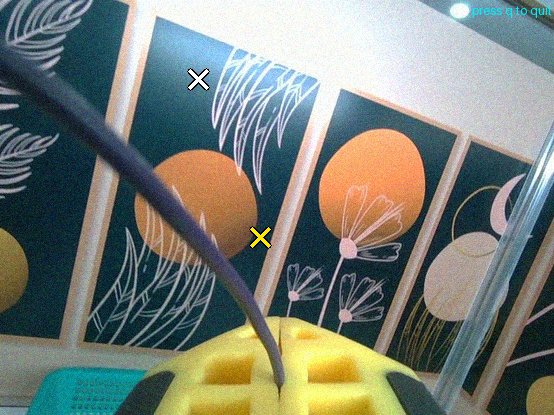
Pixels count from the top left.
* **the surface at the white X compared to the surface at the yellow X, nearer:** the surface at the white X
